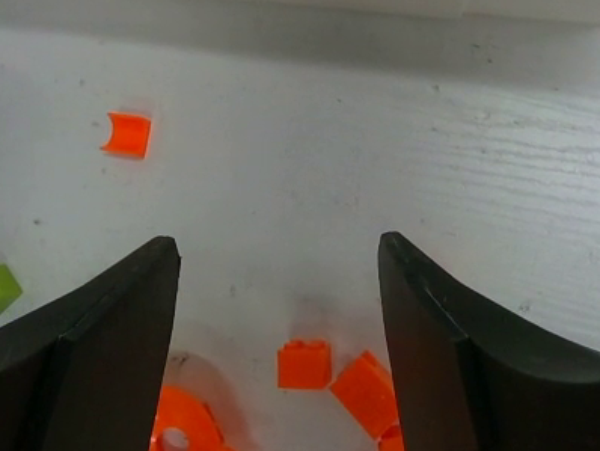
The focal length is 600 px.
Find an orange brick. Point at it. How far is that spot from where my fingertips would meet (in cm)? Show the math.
Where the fingertips would meet: pixel (277, 247), depth ~ 14.9 cm
Orange brick: pixel (303, 361), depth ~ 20.3 cm
Ahead = object depth - fingertip depth = 20.3 - 14.9 = 5.4 cm
Right of the fingertips ~ 0.7 cm
Down from the fingertips ~ 4.6 cm
Straight-line distance = sqrt(ahead**2 + right**2 + down**2) = sqrt(5.4**2 + 0.7**2 + 4.6**2) = 7.1 cm
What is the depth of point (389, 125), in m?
0.221
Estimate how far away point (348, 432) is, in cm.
21.0
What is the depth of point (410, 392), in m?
0.108
